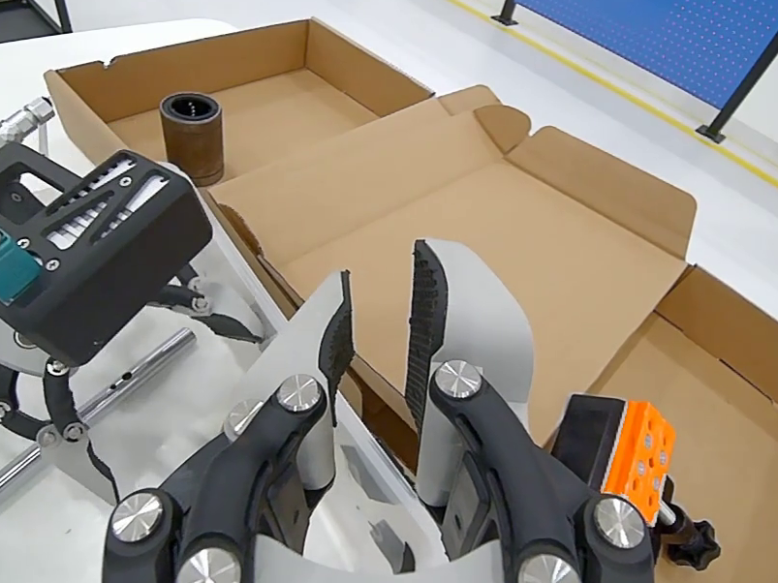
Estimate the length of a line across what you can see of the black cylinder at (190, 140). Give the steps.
Real size: about 4.9 cm
Endpoints: (164, 142), (223, 138)
Size in pixels = sqrt((223 - 164)^2 + (142 - 138)^2) = 59 px
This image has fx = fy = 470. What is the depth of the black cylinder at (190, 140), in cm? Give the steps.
Distance from the camera = focal length * real size / size in pixels = 470 * 4.9 / 59 = 39.0 cm
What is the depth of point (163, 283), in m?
0.164
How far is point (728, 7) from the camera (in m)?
1.996
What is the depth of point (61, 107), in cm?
42.1
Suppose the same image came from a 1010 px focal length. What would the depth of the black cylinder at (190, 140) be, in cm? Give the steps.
Distance from the camera = focal length * real size / size in pixels = 1010 * 4.9 / 59 = 83.9 cm
